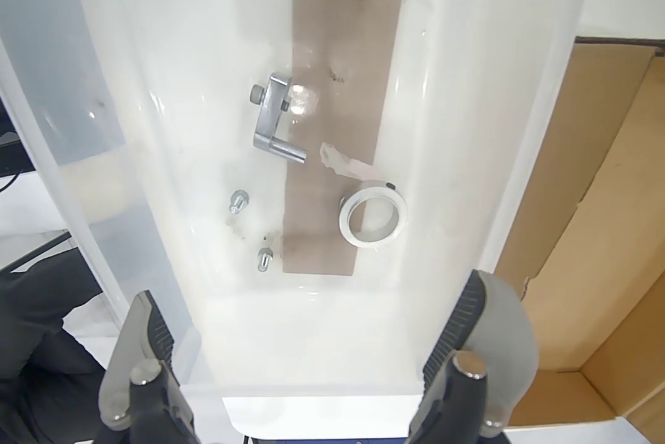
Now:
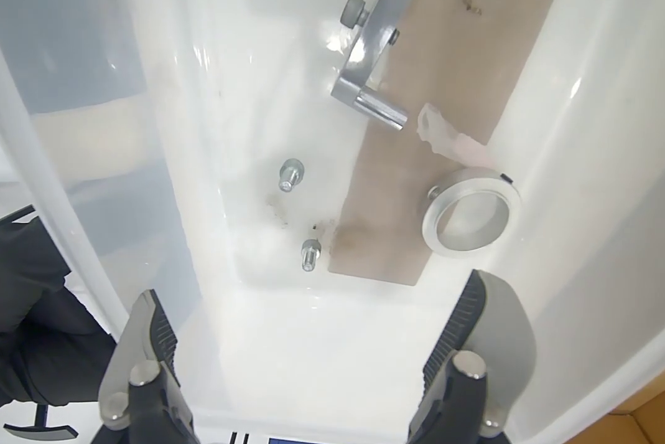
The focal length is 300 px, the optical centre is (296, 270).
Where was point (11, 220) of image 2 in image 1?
[9, 270]
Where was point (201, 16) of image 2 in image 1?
[161, 104]
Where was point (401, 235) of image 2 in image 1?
[330, 236]
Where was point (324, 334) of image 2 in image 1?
[292, 327]
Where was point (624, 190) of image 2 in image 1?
[485, 181]
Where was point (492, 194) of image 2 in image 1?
[382, 198]
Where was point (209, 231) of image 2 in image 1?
[186, 251]
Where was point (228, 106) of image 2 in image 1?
[187, 159]
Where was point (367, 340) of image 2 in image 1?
[328, 328]
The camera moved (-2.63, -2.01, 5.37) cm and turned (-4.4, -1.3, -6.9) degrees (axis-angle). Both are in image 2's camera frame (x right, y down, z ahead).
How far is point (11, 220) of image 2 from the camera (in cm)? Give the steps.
In image 1: (9, 270)
Lens distortion: too large to triangulate
Estimated depth ≈ 72.5 cm
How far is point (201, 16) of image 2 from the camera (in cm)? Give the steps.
In image 1: (161, 104)
Lens distortion: too large to triangulate
Estimated depth ≈ 11.9 cm
